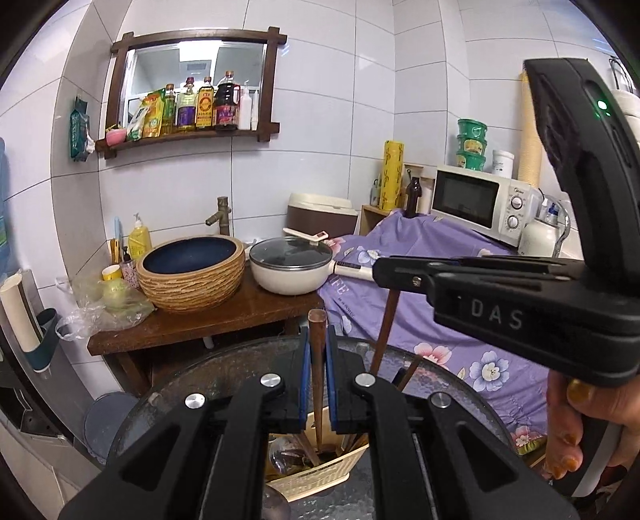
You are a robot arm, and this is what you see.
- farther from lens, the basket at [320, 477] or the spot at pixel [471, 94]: the spot at pixel [471, 94]
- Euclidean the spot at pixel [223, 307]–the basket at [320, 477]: 0.599 m
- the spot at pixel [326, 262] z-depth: 0.791 m
